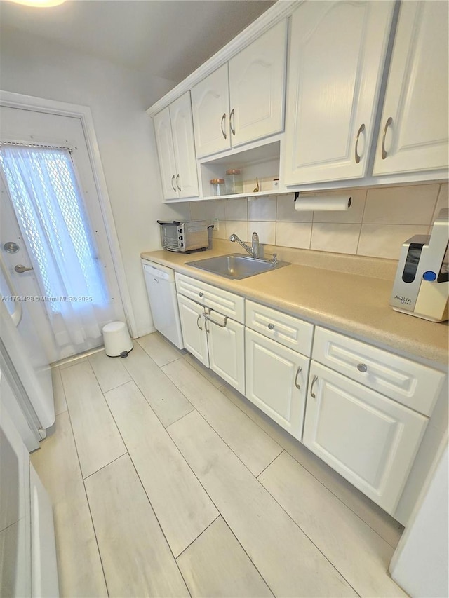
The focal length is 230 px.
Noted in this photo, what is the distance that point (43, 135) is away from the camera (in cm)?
167

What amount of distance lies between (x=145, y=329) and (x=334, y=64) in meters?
2.45

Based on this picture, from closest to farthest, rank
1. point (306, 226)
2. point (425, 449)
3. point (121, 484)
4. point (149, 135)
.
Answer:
1. point (425, 449)
2. point (121, 484)
3. point (306, 226)
4. point (149, 135)

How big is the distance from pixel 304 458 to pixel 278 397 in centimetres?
39

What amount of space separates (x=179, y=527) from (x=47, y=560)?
484 mm

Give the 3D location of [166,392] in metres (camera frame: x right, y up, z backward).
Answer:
(-0.44, -0.72, -1.74)

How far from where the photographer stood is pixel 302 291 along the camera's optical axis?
3.66ft

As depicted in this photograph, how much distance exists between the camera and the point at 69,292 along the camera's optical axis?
197 cm

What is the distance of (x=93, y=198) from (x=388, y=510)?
2.66m

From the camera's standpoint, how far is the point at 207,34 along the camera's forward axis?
1464 mm

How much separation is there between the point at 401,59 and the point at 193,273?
130cm

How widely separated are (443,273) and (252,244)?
126 cm

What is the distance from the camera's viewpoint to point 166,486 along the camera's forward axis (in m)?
1.16

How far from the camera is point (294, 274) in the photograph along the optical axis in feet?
4.53

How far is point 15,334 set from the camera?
1.21 meters

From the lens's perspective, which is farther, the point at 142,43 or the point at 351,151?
the point at 142,43

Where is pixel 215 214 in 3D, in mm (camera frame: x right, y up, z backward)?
(-92, 822, -2217)

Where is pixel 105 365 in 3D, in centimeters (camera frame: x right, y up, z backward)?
(-109, -61, -208)

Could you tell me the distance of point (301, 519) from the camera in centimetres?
102

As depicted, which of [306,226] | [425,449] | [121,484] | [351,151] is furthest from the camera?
[306,226]

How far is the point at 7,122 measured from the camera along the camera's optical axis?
1.54m

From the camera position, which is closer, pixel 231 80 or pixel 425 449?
pixel 425 449

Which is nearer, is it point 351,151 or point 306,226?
point 351,151
